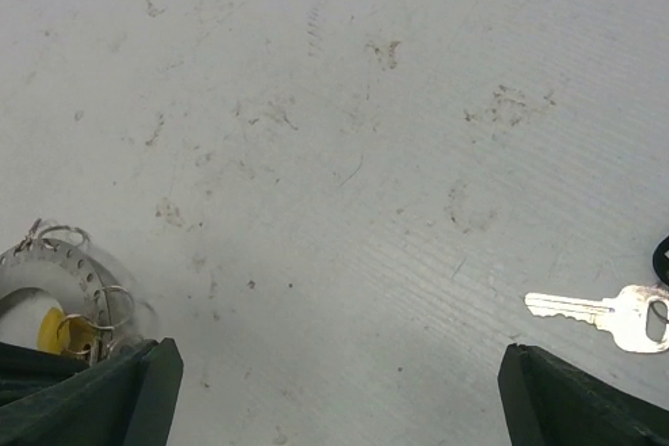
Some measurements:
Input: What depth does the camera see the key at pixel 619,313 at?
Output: 21.6 cm
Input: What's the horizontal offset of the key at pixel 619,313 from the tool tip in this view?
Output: right by 10.2 cm
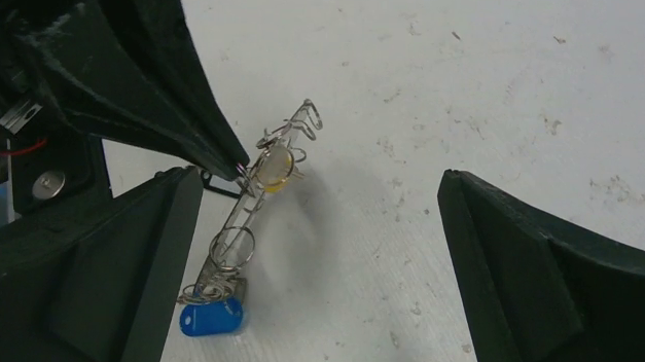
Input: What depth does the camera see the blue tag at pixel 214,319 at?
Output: 29.8 cm
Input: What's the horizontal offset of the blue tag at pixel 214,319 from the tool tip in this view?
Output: left by 7.3 cm
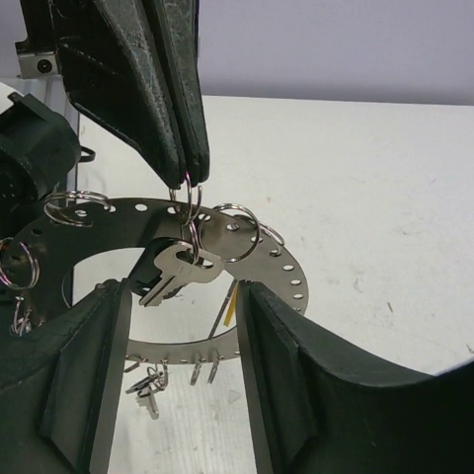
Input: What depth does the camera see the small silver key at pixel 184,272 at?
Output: 16.6 cm
